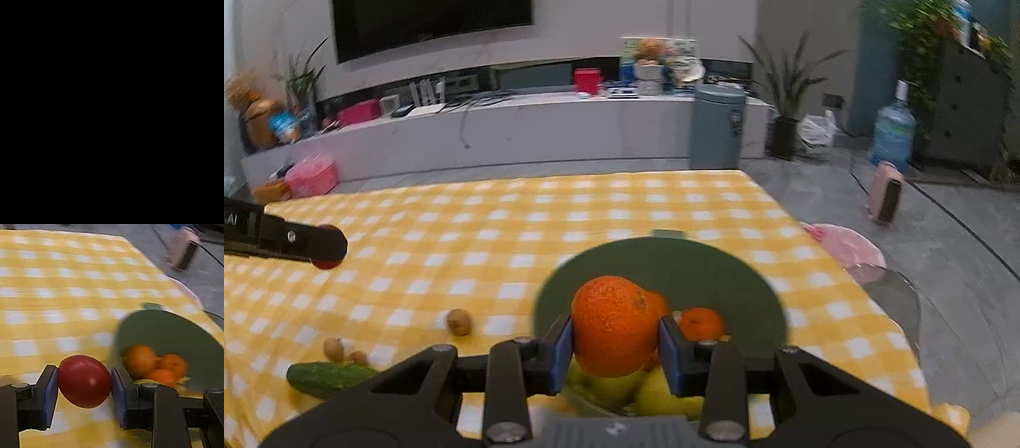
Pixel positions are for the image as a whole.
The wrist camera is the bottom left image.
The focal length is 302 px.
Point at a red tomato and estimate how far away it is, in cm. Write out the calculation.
Position in the image: (84, 381)
Edge pixels: (84, 355), (84, 408)
Apparent size = 408 - 355 = 53 px
Real size ~ 2.6 cm
Depth = focal length * real size / apparent size = 302 * 2.6 / 53 = 14.8 cm
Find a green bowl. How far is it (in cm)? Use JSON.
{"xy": [171, 331], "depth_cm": 43.4}
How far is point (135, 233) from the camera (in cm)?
205.8
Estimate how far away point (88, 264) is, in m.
0.616
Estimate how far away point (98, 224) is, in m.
1.956
